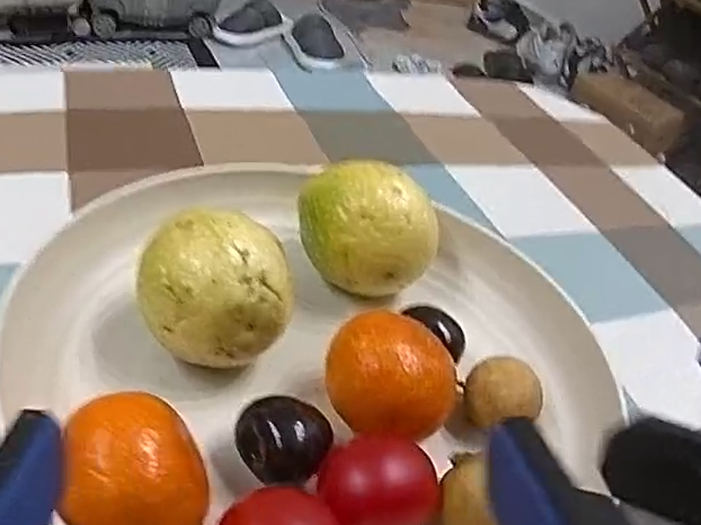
Q: Planning a pinch grasp on the big green-yellow fruit at pixel x=365, y=215: how wide is it? Use a full sentence.
A: The big green-yellow fruit at pixel x=365, y=215 is roughly 2.1 inches across.
Q: Tell me how far into the scene the cream plate sits, measured from the camera. Use a full sentence.
A: The image puts the cream plate at a depth of 9.5 inches.
